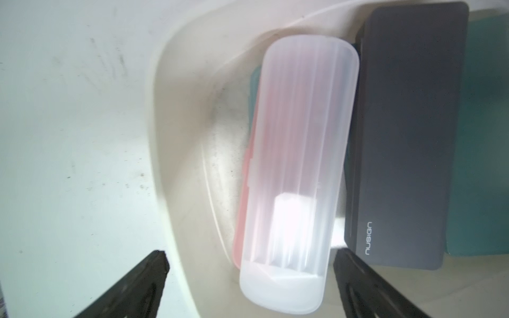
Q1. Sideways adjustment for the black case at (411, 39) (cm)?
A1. Right: 12 cm

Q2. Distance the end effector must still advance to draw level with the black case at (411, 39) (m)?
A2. 0.09 m

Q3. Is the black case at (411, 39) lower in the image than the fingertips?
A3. No

